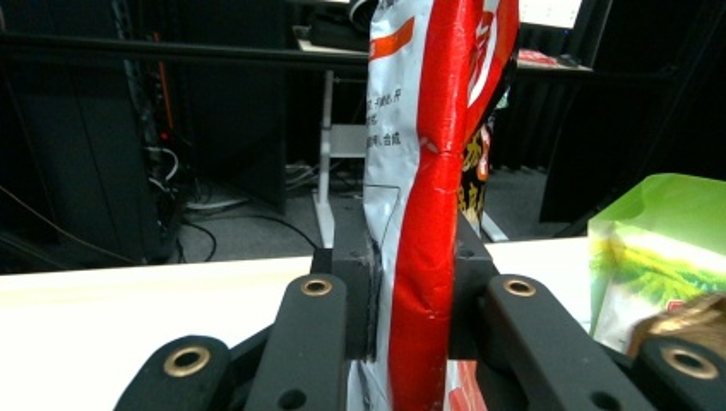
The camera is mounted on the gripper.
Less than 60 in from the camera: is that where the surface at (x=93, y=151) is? yep
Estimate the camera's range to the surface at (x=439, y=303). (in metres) 0.071
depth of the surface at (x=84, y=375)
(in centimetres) 25.1
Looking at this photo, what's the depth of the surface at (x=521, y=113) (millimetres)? 2122
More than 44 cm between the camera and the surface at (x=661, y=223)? nope
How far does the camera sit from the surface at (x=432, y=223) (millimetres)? 69
